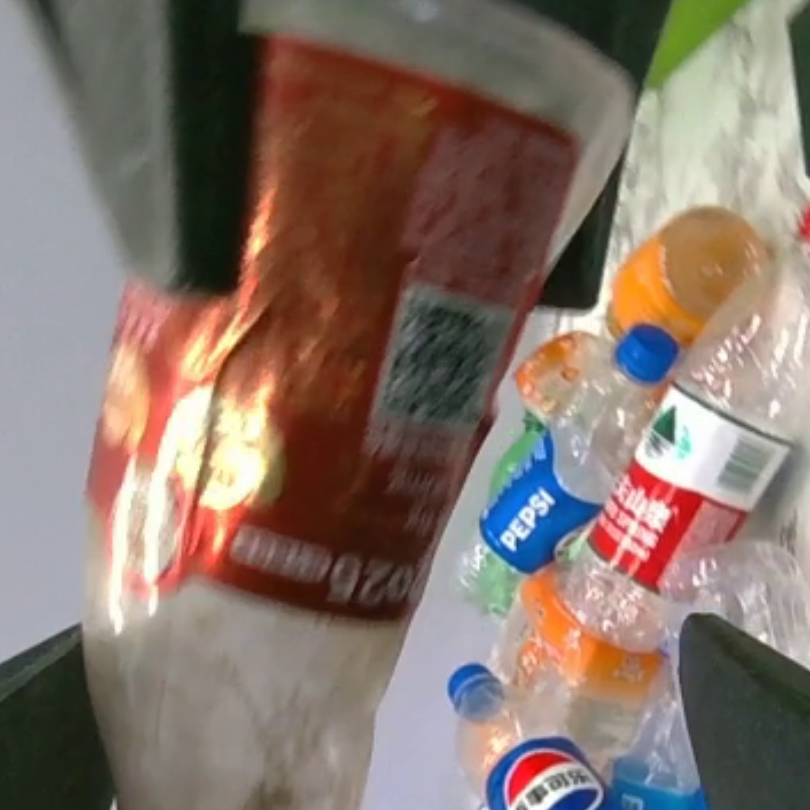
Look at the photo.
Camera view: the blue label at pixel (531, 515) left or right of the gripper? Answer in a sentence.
For the blue label at pixel (531, 515), it's right.

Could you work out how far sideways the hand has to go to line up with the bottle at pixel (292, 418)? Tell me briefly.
Just about 9 millimetres left.

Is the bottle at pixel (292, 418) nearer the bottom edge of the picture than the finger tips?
No.

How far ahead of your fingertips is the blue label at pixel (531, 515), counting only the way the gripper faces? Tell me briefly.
Estimated 264 millimetres.

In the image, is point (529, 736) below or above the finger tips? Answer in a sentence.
In the image, point (529, 736) is below the finger tips.

